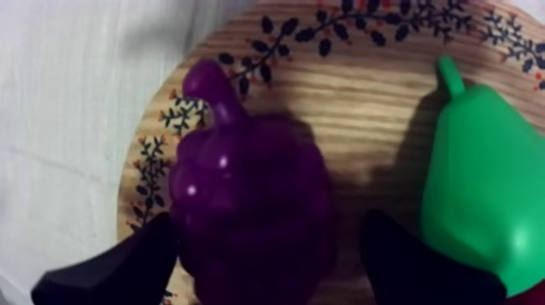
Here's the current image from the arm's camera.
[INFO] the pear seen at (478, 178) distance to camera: 8 cm
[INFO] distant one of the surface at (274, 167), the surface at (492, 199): the surface at (274, 167)
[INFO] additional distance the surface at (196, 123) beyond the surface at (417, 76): 2 cm
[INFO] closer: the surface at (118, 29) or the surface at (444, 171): the surface at (444, 171)
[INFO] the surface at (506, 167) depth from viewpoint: 8 cm
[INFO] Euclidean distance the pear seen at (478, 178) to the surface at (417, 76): 6 cm
